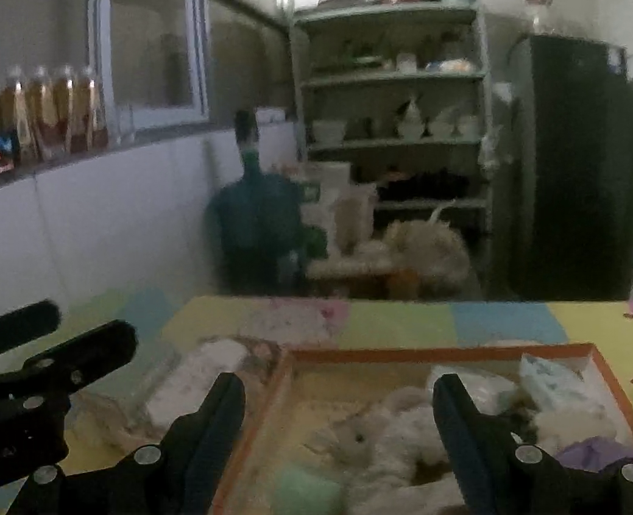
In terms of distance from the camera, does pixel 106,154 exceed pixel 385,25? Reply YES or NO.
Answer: NO
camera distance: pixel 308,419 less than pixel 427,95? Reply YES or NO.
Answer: YES
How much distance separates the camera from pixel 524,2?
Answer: Approximately 1.62 m
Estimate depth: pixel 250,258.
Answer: Approximately 1.11 m
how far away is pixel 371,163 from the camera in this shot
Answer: Approximately 2.07 m
